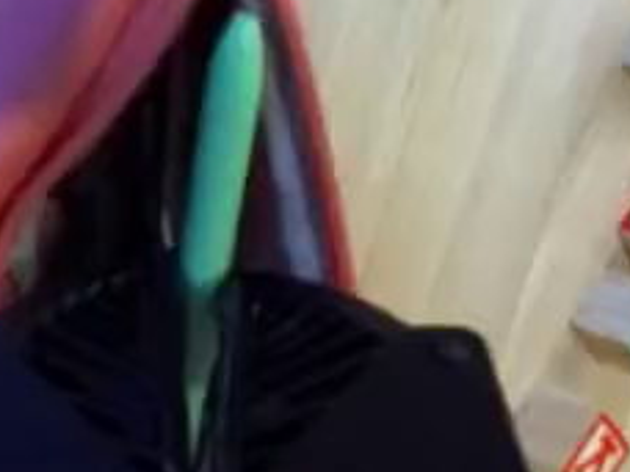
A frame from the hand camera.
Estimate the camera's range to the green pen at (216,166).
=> 18.3 cm.
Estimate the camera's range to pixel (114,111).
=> 19.6 cm.
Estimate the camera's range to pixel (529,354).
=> 40.4 cm.
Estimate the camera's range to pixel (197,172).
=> 18.4 cm.
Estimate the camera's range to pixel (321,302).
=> 17.2 cm.
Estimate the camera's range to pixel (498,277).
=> 38.2 cm.
